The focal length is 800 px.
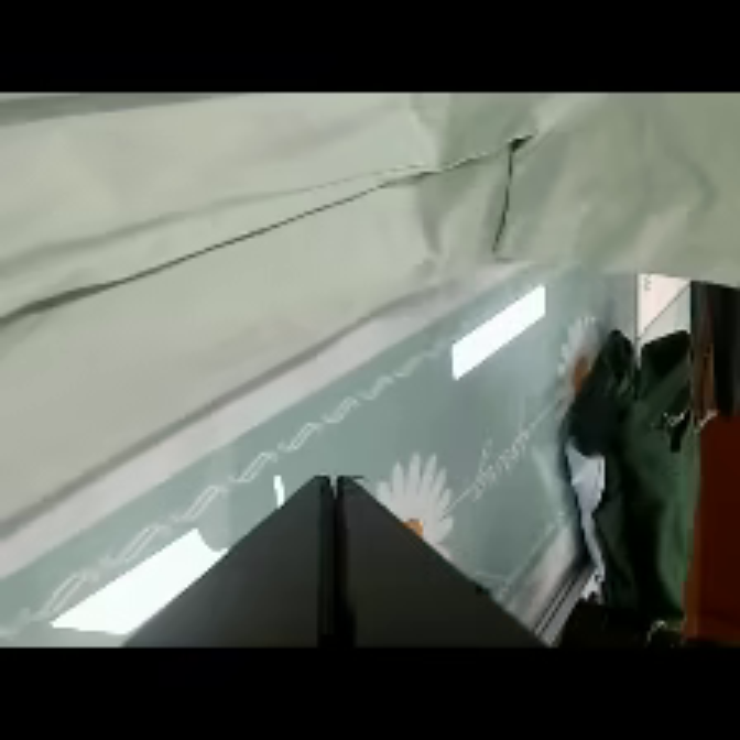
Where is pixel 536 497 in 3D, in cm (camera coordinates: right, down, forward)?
(15.9, 9.5, 65.8)

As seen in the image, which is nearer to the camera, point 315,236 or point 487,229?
point 315,236

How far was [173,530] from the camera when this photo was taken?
32.3 centimetres

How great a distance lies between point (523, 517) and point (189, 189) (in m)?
0.43

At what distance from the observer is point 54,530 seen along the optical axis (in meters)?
0.28

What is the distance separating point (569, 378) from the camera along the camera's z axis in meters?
0.70

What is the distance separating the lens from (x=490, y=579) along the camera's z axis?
0.60m

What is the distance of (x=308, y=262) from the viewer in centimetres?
37.6

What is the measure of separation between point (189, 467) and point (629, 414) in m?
0.49

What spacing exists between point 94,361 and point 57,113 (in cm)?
8.4

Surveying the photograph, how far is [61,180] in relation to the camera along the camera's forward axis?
263 millimetres

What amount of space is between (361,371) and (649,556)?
0.46 m

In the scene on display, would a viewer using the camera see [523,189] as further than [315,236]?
Yes

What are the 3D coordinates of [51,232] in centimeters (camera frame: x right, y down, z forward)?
(-9.7, -5.0, 26.2)

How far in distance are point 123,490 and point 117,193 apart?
0.11 metres

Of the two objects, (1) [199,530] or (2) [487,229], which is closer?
(1) [199,530]

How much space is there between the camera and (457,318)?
510 millimetres

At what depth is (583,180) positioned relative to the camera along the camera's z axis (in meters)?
0.50

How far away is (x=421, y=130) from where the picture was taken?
0.45 metres

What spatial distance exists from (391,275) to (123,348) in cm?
18.8

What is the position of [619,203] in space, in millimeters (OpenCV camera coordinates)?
(168, -110, 485)
